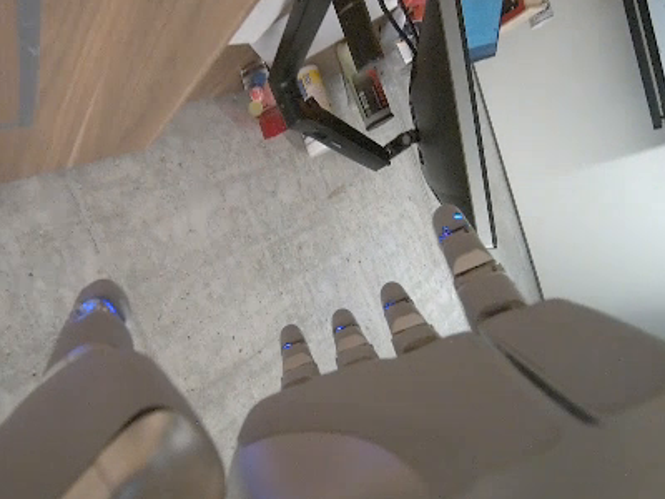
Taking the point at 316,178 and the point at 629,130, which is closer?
the point at 316,178

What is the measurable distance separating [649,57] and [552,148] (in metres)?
0.501

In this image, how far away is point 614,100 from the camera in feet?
5.631

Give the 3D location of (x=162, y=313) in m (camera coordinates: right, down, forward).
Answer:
(-0.378, 0.130, 0.764)

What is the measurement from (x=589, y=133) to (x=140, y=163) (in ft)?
6.100

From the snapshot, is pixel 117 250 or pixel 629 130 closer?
pixel 117 250

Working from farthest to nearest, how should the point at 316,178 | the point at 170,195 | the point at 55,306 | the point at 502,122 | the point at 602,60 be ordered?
the point at 502,122 → the point at 602,60 → the point at 316,178 → the point at 170,195 → the point at 55,306

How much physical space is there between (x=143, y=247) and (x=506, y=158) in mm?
1860

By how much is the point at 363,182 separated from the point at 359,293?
34.9 cm

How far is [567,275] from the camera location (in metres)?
2.060

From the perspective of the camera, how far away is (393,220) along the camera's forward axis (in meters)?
1.353

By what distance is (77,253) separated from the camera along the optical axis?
0.684 m

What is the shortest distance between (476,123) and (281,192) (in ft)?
1.922

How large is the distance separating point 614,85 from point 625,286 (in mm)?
832

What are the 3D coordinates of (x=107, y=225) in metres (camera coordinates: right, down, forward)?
(-0.481, -0.047, 0.728)

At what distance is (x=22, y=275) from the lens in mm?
620

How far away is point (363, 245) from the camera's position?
1.223 metres

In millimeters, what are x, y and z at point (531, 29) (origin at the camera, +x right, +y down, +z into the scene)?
(850, -882, 1803)

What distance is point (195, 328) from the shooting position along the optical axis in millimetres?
804

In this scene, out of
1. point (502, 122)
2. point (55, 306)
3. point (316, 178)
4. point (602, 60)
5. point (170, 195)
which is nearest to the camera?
point (55, 306)

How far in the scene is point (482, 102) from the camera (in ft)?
6.600

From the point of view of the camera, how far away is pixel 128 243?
29.41 inches

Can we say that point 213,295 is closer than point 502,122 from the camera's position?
Yes
